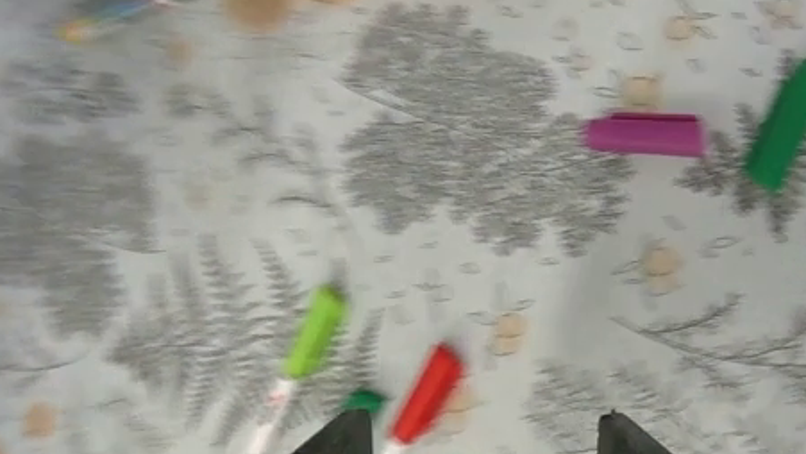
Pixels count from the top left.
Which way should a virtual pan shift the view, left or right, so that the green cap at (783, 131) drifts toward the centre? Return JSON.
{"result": "right"}
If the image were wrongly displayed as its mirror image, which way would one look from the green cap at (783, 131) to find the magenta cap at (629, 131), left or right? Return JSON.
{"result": "right"}
